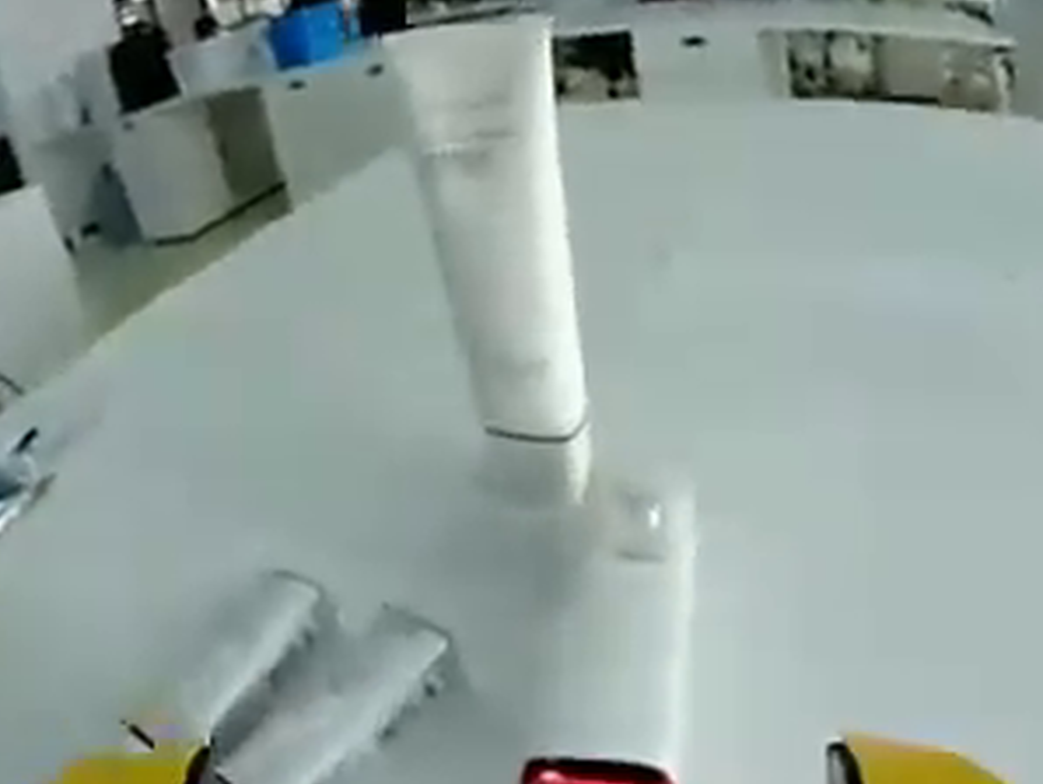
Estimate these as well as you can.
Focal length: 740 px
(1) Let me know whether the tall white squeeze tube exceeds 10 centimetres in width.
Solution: Nope.
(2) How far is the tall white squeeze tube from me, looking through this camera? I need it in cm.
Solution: 23.8
